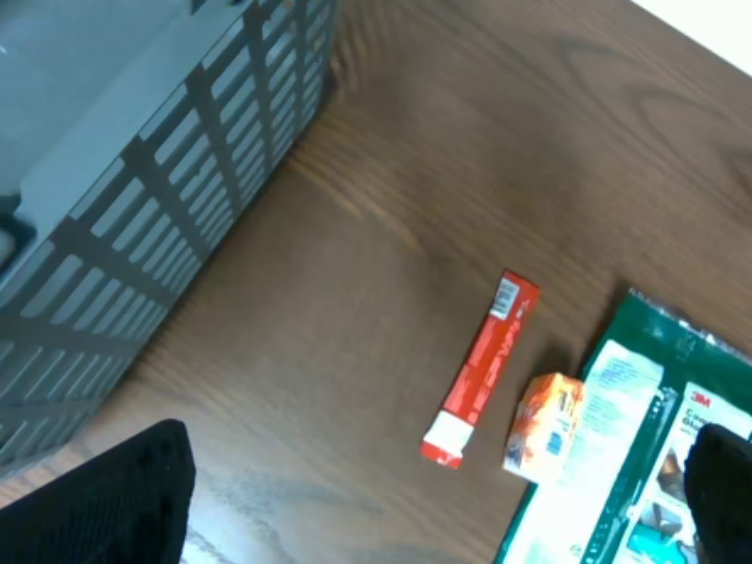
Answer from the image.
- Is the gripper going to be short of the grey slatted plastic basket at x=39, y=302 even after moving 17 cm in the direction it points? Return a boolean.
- false
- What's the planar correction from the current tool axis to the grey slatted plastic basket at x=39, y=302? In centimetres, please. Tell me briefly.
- Go 14.8 cm to the left and 3.0 cm down.
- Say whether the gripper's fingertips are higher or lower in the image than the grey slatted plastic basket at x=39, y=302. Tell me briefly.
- The gripper's fingertips are lower in the image.
